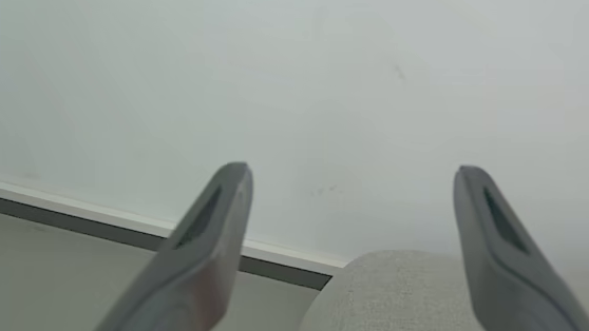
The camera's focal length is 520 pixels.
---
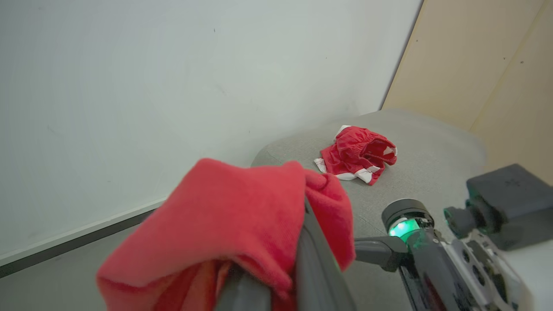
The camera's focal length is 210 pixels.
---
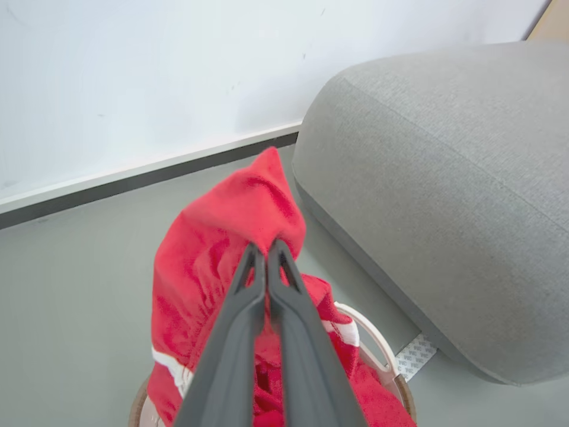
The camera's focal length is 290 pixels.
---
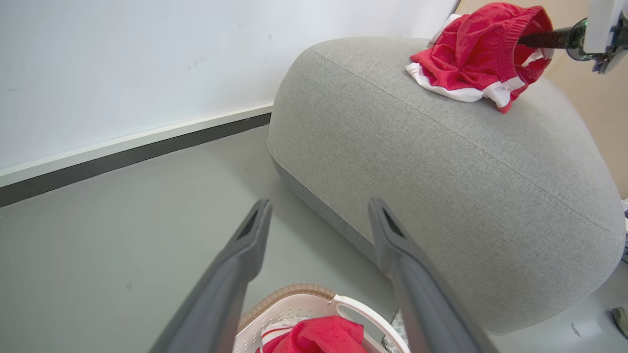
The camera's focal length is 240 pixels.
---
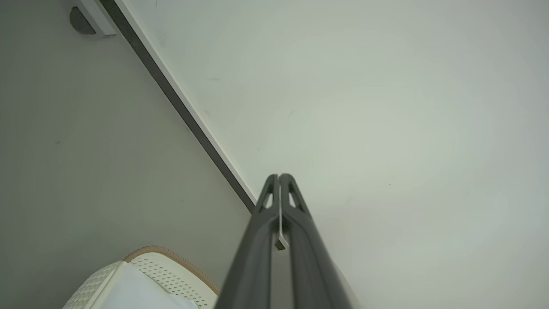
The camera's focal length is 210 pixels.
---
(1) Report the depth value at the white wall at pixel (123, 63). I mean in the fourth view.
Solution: The camera is 38.9 cm from the white wall at pixel (123, 63).
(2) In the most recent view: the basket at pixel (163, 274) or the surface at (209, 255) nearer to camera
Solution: It's the basket at pixel (163, 274).
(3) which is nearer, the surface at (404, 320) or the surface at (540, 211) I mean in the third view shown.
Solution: The surface at (540, 211), it seems.
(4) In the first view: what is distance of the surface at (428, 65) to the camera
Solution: Depth: 62.2 cm.
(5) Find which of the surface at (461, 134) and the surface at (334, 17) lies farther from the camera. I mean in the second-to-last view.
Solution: The surface at (334, 17), by depth.
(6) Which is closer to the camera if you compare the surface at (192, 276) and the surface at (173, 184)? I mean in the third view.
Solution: The surface at (192, 276) is nearer the lens.
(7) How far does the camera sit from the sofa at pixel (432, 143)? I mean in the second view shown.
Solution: Roughly 68.4 cm.
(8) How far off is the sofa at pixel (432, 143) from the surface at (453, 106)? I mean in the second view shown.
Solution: 86.7 cm
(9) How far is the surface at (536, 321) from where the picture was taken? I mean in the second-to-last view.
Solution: Looks like 29.7 cm.
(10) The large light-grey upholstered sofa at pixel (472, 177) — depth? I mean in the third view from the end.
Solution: Estimated at 37.5 cm.
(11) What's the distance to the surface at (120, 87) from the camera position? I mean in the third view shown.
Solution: That's 50.4 cm.
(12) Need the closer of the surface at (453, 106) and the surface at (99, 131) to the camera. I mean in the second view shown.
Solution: The surface at (99, 131) is closer.
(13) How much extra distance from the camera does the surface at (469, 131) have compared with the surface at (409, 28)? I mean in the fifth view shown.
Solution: Approximately 10.9 cm.
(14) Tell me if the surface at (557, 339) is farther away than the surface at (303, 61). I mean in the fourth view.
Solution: Yes
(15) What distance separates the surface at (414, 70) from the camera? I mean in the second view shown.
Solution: Close to 136.1 cm.
